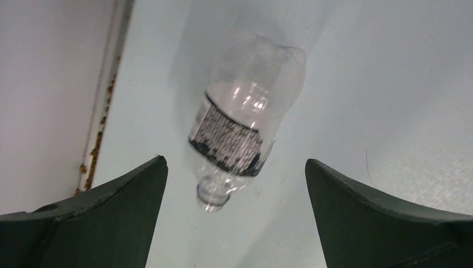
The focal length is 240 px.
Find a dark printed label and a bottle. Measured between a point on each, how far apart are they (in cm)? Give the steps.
Dark printed label: pixel (223, 139), depth ~ 16.6 cm
Bottle: pixel (253, 89), depth ~ 16.0 cm
Gap across the image ~ 3.9 cm
Depth gap = 16.6 - 16.0 = 0.6 cm
Total distance = sqrt(gap across the image**2 + depth gap**2) = sqrt(3.9**2 + 0.6**2) = 3.9 cm
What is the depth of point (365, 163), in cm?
21.1
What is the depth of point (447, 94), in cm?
17.8
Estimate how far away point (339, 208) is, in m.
0.097
